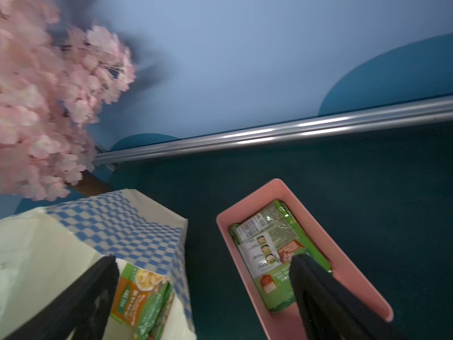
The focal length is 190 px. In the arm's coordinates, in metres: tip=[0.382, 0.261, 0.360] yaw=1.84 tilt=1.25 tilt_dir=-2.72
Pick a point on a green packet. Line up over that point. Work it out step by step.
Green packet: at (270, 237)
Going straight down, the gripper lands at: (287, 332)
Offset right in the picture ≈ 0.012 m (as if seen from straight overhead; perspective puts the point's pixel left of the landing spot)
Offset up in the picture ≈ 0.144 m
Picture right, in the arm's axes = (cos(yaw), sin(yaw)) = (cos(1.84), sin(1.84)) = (-0.266, 0.964)
Picture up, in the arm's axes = (-sin(yaw), cos(yaw)) = (-0.964, -0.266)
Move = offset right × picture right + offset up × picture up = 0.012 × (-0.266, 0.964) + 0.144 × (-0.964, -0.266) = (-0.142, -0.027) m
Target = tip + move = (0.382, 0.261) + (-0.142, -0.027) = (0.240, 0.234) m
Distance to move = √((-0.142)² + (-0.027)²) = 0.145 m
Lined up to begin with (within 0.02 m)? 0.145 ≥ 0.02, so no
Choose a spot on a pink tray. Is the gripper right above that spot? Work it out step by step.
Pink tray: at (282, 323)
Going straight down, the gripper lands at: (287, 332)
Offset right in the picture ≈ -0.004 m
Offset up in the picture ≈ 0.009 m
Picture right, in the arm's axes = (cos(yaw), sin(yaw)) = (cos(1.84), sin(1.84)) = (-0.266, 0.964)
Picture up, in the arm's axes = (-sin(yaw), cos(yaw)) = (-0.964, -0.266)
Move = offset right × picture right + offset up × picture up = -0.004 × (-0.266, 0.964) + 0.009 × (-0.964, -0.266) = (-0.008, -0.006) m
Target = tip + move = (0.382, 0.261) + (-0.008, -0.006) = (0.374, 0.255) m
Distance to move = √((-0.008)² + (-0.006)²) = 0.010 m
Lined up (within 0.02 m)? 0.010 < 0.02, so yes
